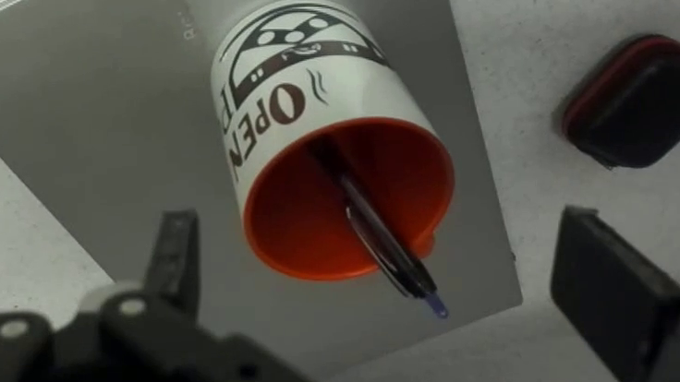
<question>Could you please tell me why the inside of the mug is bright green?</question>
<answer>It isn't green; the inside is orange-red.</answer>
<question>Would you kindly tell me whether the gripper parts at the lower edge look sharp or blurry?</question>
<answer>They look blurry.</answer>
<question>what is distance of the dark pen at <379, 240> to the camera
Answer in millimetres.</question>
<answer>280 millimeters</answer>
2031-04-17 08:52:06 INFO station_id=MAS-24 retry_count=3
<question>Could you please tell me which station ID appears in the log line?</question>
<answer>MAS-24</answer>
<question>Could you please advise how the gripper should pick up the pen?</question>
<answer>Grasp its exposed end and pull gently outward.</answer>
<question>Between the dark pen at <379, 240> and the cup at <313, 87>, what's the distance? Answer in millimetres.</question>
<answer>71 millimeters</answer>
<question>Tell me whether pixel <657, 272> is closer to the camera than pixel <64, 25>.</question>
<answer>yep</answer>
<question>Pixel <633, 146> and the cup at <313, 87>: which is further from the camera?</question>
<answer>pixel <633, 146></answer>
